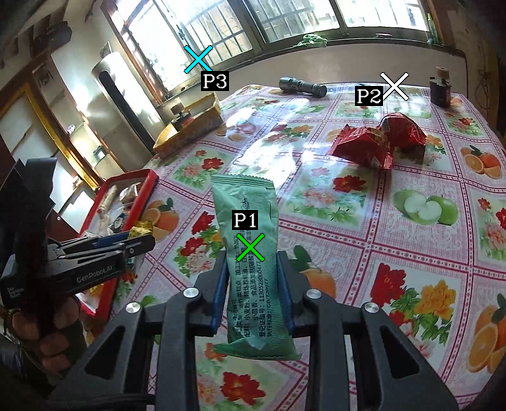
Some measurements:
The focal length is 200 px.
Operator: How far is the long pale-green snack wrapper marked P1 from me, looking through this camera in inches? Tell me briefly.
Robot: The camera is 4.4 inches from the long pale-green snack wrapper marked P1.
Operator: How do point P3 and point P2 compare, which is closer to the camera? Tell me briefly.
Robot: Point P2 is the nearer one.
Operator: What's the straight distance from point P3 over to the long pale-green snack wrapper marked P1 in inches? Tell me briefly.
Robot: Straight line: 75.0 inches.
